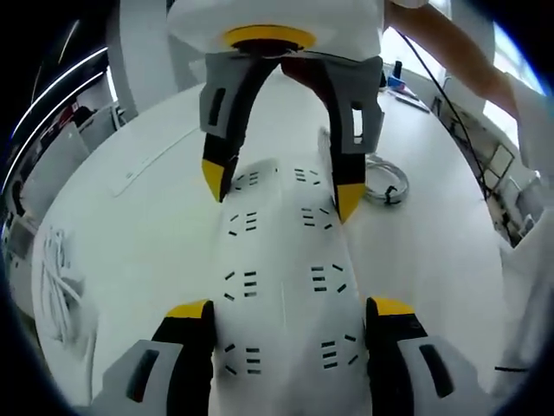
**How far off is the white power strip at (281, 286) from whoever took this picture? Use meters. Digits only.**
0.099

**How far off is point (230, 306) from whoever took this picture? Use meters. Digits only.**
0.092

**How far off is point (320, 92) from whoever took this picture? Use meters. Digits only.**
0.094

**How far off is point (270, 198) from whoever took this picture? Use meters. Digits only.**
0.142

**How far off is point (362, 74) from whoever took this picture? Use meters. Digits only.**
0.071

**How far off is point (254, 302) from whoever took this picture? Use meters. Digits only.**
0.092

